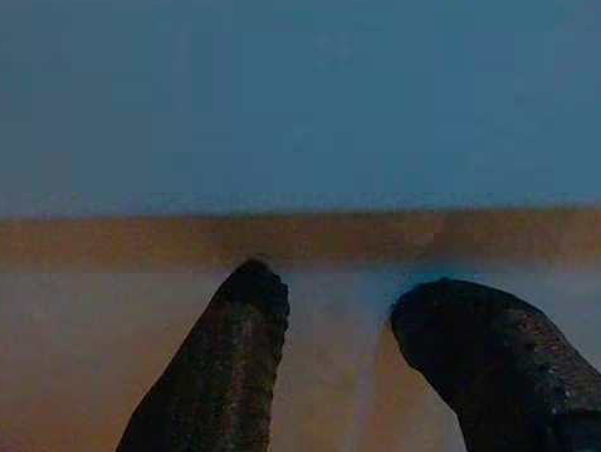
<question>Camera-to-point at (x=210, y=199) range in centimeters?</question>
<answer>Around 8.4 cm.</answer>
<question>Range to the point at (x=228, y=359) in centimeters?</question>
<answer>Around 7.0 cm.</answer>
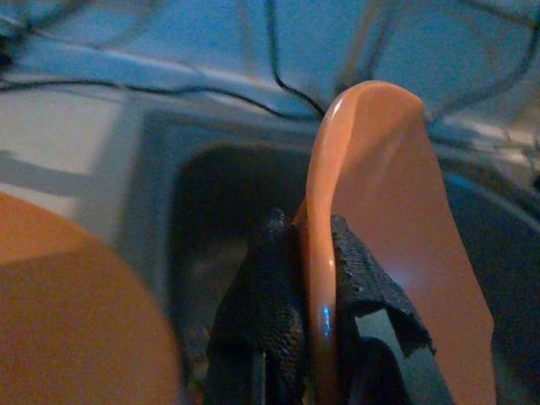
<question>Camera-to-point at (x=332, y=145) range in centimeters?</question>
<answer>Around 8.5 cm.</answer>
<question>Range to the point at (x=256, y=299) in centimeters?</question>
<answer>Around 6.3 cm.</answer>
